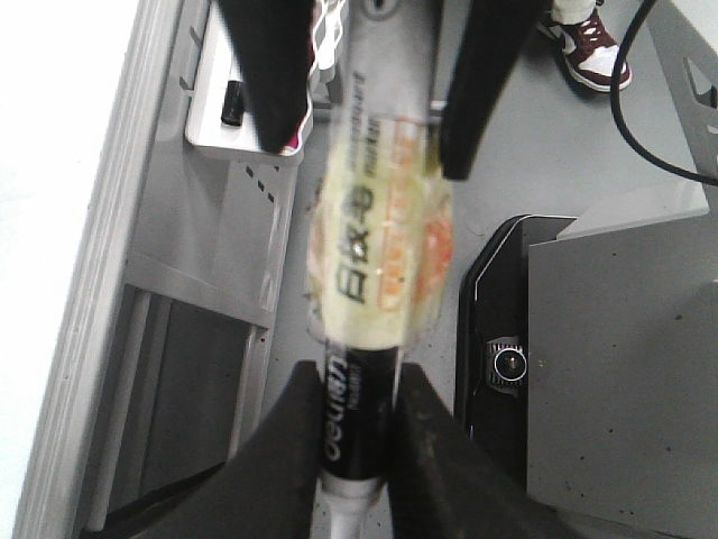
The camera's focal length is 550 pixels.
Q1. Need depth of the point at (94, 218) from the camera. Report lengths in m.
A1. Roughly 0.238 m.

Q2. Given 0.1 m, is the point at (2, 337) nearer the camera than that? True or false?
A2. False.

Q3. Work out which of the point at (260, 199) and the point at (83, 64) is closer to the camera.
A3. It's the point at (83, 64).

Q4. Report the depth value at the point at (74, 489). Report lengths in m.
A4. About 0.224 m from the camera.

Q5. Tell which is farther away: the point at (37, 283) or the point at (587, 361).
A5. The point at (587, 361) is the farther one.

